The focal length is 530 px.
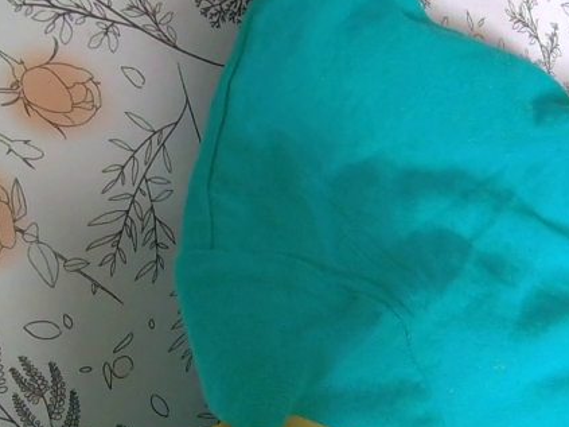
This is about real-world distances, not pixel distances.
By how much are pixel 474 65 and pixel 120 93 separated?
13.5 centimetres

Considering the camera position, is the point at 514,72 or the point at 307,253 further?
the point at 514,72

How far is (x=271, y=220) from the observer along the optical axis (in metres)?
0.17

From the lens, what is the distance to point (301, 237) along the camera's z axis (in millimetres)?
174

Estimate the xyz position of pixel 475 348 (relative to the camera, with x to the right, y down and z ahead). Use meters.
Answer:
(0.079, 0.056, 0.218)

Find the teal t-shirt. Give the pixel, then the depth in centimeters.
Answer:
(428, 235), 20.3 centimeters

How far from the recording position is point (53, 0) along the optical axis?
131 mm

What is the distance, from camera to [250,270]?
159 mm

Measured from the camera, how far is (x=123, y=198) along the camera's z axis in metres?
0.14

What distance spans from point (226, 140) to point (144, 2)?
0.04m

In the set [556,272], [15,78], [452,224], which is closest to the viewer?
[15,78]

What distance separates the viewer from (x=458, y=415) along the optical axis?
0.707ft

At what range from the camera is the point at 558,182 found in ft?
0.78

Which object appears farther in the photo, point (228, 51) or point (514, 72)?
point (514, 72)

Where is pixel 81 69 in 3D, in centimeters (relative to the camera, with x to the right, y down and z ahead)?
(-5.2, -3.7, 13.5)

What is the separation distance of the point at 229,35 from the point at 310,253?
73mm

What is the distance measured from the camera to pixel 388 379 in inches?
7.70

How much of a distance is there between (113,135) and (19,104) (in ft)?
0.08
